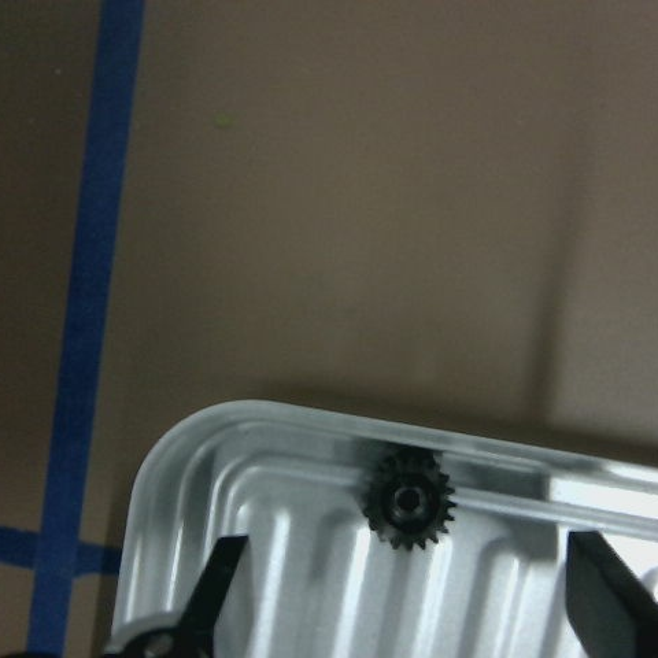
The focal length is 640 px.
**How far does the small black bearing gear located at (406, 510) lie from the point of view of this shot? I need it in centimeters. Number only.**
14.7

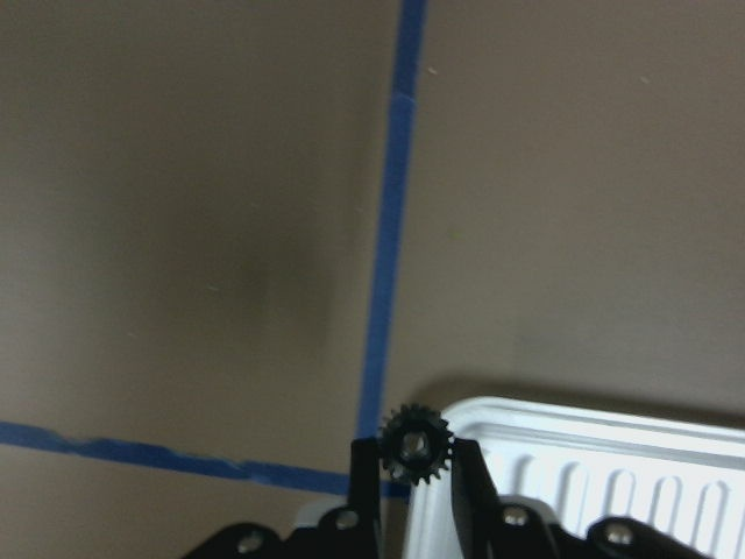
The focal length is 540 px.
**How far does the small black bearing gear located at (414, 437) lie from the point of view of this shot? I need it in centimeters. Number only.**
15.0

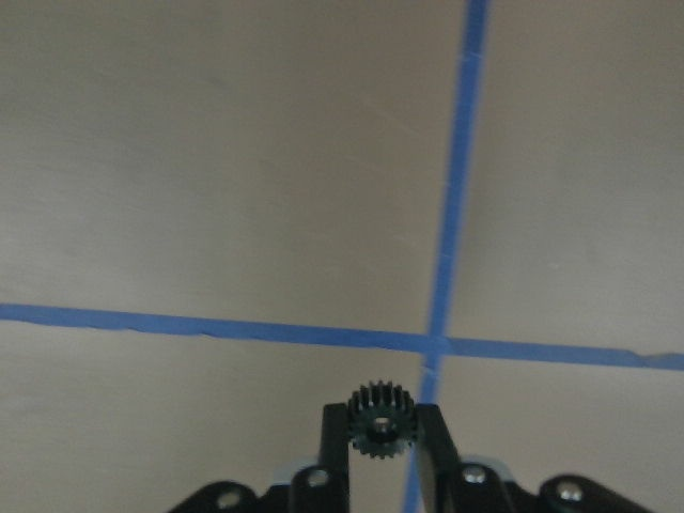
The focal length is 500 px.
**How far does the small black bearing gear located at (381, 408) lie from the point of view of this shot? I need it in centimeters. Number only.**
14.6

